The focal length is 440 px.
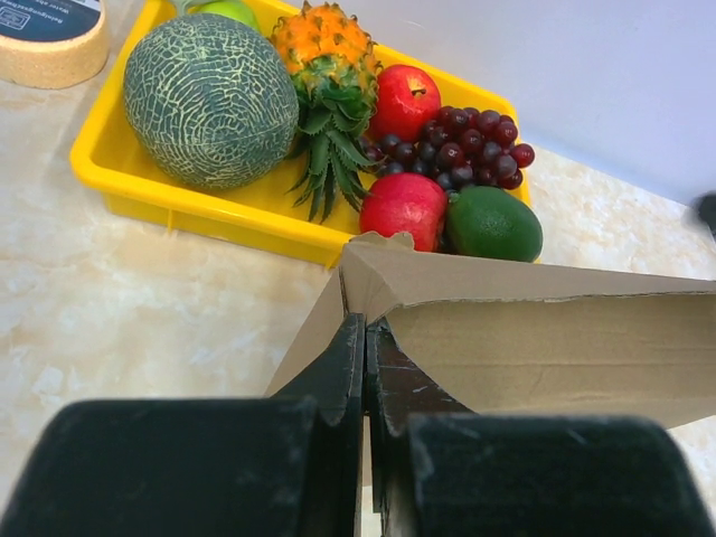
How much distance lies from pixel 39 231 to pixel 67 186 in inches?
1.59

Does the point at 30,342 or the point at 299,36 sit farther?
the point at 299,36

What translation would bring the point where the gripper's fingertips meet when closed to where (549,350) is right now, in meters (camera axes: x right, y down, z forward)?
(0.090, 0.021, 0.063)

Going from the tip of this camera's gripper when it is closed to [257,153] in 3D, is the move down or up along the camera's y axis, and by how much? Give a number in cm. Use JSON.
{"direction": "up", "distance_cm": 9.9}

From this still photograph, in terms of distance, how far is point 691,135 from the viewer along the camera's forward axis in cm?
58.3

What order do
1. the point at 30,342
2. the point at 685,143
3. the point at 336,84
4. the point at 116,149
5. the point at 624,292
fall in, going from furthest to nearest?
1. the point at 685,143
2. the point at 336,84
3. the point at 116,149
4. the point at 30,342
5. the point at 624,292

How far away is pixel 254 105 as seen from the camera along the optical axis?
11.10 inches

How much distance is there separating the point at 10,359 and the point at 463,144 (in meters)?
0.363

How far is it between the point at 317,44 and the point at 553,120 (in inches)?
14.18

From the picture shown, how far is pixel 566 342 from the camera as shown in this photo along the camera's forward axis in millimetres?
217

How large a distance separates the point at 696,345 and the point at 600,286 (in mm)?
93

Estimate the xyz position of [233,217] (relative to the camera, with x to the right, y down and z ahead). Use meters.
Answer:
(-0.088, -0.035, 0.295)

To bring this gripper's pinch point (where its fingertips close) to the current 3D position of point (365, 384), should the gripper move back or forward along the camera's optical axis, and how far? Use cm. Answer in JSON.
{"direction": "back", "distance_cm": 5.6}

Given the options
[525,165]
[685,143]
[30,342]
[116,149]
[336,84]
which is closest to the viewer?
[30,342]

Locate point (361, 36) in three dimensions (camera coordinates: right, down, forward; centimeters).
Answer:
(-0.2, -20.1, 37.4)

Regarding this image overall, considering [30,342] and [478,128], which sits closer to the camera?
[30,342]

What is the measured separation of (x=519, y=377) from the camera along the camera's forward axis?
20.6 cm

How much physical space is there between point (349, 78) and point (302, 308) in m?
0.190

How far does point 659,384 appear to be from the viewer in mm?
235

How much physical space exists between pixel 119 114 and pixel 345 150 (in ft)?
0.537

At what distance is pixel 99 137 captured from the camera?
0.279 metres

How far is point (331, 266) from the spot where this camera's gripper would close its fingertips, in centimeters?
21.9

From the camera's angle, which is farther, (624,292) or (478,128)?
(478,128)

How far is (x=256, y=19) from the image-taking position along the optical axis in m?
0.388

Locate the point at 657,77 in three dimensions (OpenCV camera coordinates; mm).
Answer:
(344, -224, 506)

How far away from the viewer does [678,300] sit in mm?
256

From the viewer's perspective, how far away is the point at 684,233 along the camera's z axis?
653mm
